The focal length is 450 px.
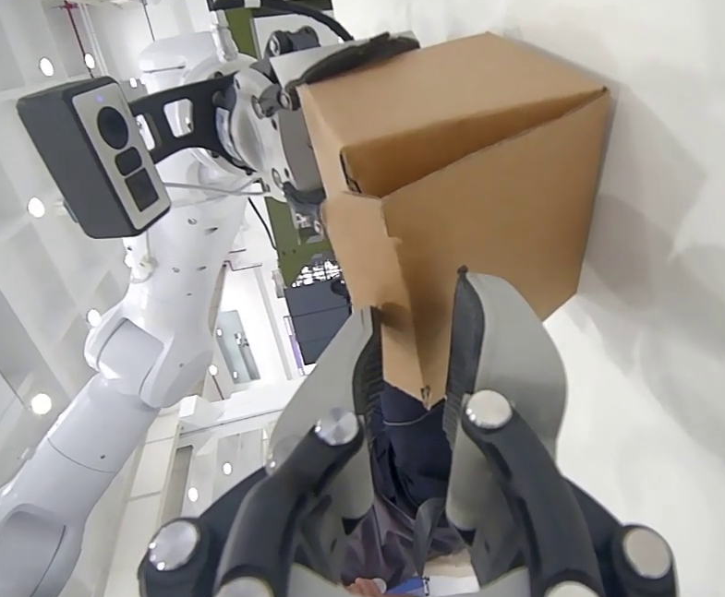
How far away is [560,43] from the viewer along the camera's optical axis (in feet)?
0.461

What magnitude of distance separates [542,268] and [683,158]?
0.057 metres

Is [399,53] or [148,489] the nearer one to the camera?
[399,53]

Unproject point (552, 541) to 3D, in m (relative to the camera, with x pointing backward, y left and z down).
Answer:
(-0.058, -0.027, 0.035)

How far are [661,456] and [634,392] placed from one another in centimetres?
2.3

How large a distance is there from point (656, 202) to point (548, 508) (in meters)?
0.096

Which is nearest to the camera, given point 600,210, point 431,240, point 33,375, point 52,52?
point 431,240

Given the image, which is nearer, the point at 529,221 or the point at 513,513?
the point at 513,513

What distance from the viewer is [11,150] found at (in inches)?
208.77

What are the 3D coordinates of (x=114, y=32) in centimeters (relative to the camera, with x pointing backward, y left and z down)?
(-677.8, 363.3, -388.7)

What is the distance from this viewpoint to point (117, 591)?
4.579 metres

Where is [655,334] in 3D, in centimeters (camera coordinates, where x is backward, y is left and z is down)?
(-12.7, -9.2, 1.1)

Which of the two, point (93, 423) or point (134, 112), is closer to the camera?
point (134, 112)

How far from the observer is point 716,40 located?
0.084 meters

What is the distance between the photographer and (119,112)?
22.2 cm

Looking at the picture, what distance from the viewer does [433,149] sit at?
120 millimetres

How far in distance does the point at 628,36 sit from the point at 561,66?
0.030 meters

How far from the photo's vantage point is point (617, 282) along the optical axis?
141 mm

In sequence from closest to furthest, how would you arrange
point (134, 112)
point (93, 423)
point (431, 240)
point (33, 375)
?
point (431, 240), point (134, 112), point (93, 423), point (33, 375)

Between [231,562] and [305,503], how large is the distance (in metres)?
0.014

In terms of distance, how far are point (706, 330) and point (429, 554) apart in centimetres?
85.3

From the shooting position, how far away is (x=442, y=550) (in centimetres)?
81.3

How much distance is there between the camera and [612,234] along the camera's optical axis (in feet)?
0.450
